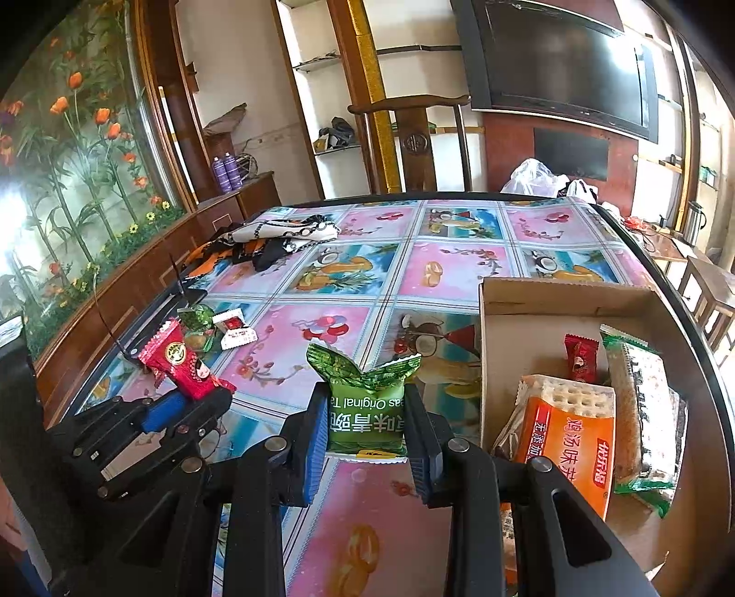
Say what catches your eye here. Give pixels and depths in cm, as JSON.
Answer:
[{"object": "open brown cardboard box", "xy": [551, 299], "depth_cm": 22.0}, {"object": "flower-and-fruit patterned tabletop", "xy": [367, 257], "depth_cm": 38.0}, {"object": "small red sweet", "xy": [579, 358], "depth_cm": 16.4}, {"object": "orange cracker pack", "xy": [567, 441], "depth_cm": 10.4}]

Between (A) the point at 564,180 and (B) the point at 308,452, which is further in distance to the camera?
(A) the point at 564,180

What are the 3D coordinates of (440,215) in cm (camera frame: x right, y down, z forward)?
(13.4, -17.6, 45.2)

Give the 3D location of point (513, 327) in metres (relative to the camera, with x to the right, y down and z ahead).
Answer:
(0.137, 0.009, 0.231)

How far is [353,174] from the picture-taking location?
1412 millimetres

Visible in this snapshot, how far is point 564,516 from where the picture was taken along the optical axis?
0.044m

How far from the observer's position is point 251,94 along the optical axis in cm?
122.5

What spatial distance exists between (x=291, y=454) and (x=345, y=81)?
1.626 m

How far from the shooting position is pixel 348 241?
0.433 metres

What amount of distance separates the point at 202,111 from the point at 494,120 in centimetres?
179.3

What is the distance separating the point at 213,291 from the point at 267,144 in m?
1.522

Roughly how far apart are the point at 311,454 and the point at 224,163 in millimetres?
1627

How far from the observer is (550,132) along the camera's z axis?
101.1 cm

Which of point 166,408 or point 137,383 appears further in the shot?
point 137,383

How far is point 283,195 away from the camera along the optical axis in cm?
167.5

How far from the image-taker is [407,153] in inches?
36.69

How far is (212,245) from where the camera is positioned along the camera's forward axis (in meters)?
0.469

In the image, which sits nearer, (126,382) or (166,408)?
(166,408)
